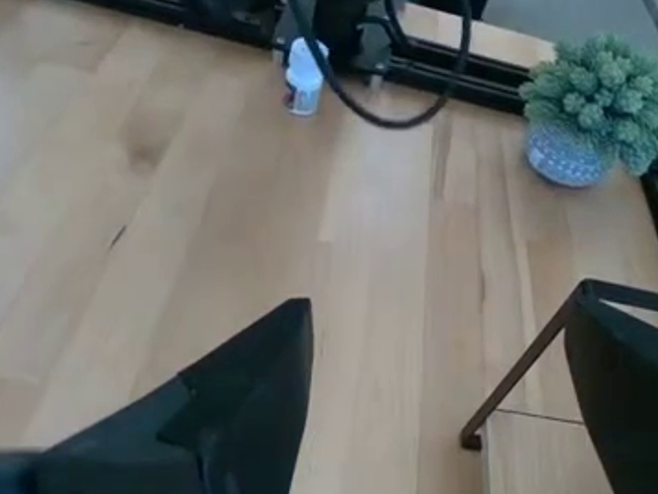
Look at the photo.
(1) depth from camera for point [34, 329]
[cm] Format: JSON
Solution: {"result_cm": 40.7}
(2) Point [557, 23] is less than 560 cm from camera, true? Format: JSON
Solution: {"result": true}
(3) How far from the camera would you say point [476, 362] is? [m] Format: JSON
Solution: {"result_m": 0.445}
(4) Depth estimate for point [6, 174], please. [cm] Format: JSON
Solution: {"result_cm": 48.5}
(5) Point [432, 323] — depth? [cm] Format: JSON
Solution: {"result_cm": 46.1}
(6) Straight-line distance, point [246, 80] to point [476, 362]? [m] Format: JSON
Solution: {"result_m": 0.363}
